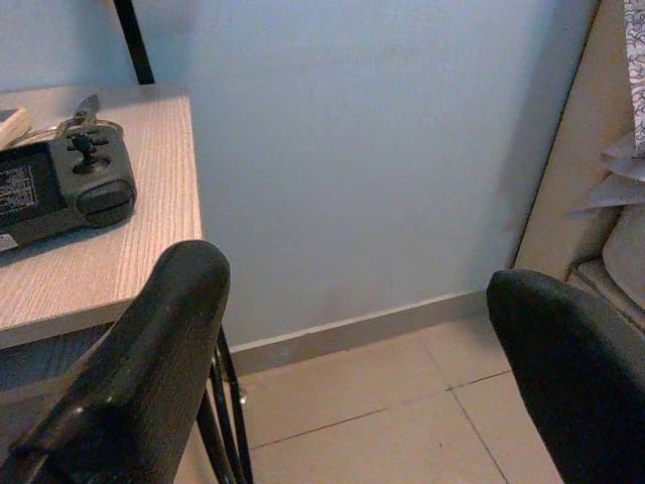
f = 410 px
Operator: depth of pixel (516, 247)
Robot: About 97.0 cm
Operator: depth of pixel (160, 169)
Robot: About 32.3 cm
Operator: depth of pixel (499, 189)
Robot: About 84.4 cm
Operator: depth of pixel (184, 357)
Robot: About 7.3 cm
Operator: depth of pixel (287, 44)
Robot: About 56.4 cm
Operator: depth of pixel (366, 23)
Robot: About 57.9 cm
